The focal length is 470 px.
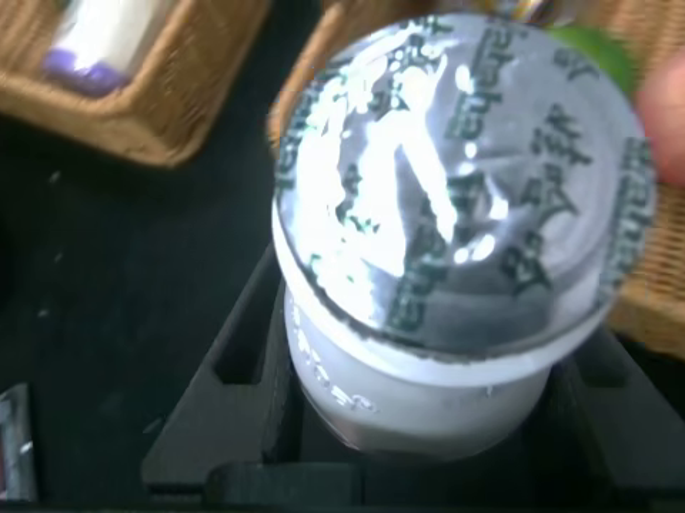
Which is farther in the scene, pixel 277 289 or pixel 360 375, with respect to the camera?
pixel 277 289

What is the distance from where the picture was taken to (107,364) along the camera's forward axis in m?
0.279

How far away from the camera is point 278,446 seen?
0.084m

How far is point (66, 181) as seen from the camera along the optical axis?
1.034 feet

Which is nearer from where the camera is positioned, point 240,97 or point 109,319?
point 109,319

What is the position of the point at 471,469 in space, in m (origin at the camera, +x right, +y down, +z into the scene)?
(0.066, 0.108, 0.230)

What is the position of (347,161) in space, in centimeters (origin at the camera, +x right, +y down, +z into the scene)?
(0.1, -1.3, 6.3)

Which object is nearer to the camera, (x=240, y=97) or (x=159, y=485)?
(x=159, y=485)

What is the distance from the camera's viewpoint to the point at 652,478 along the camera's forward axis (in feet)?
0.233

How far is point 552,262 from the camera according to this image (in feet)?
0.189

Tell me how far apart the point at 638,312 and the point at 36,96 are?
1.062 feet

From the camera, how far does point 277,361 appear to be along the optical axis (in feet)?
0.306

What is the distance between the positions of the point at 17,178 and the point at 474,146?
0.355 metres

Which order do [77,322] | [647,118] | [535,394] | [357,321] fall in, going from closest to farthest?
[357,321]
[535,394]
[647,118]
[77,322]

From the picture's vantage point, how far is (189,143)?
0.984 ft

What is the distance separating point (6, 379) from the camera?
28.7 cm

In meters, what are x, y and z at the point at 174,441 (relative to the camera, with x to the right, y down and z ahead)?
(-0.028, 0.032, 0.080)

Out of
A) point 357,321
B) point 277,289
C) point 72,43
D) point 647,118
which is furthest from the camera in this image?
point 72,43

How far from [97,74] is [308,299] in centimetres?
25.4

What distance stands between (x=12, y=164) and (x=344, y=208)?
0.351m

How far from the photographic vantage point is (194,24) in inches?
10.36
